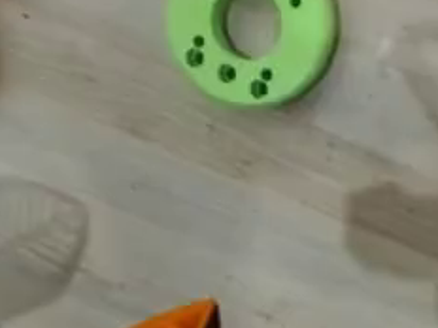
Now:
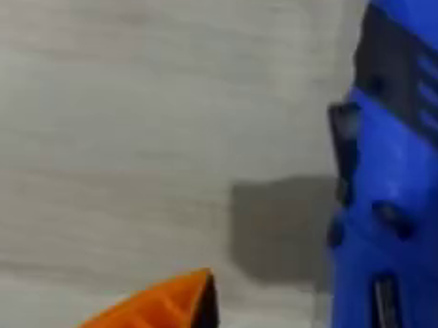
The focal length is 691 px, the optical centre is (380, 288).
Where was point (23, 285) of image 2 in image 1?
out of view
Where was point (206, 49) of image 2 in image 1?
out of view
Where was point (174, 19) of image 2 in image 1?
out of view
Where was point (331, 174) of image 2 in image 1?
out of view
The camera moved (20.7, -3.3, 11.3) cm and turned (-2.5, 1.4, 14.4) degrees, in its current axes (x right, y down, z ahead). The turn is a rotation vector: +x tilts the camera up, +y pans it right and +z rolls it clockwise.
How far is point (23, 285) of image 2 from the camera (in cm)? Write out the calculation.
Same point in image 1: out of view, so can't triangulate
Depth by eye: about 29.6 cm
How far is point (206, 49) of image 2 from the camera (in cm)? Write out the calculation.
Same point in image 1: out of view, so can't triangulate
Depth by eye: about 26.5 cm
